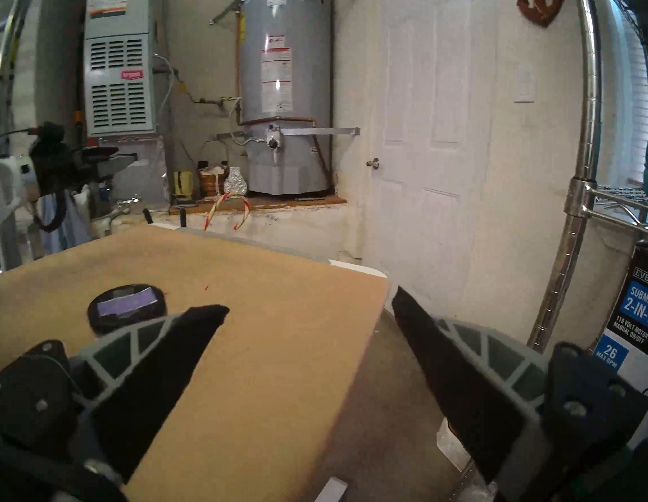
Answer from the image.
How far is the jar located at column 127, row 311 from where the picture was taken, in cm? The jar located at column 127, row 311 sits about 22.4cm away.
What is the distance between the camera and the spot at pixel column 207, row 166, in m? Looks like 1.865m.
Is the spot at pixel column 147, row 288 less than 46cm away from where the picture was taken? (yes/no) Yes.
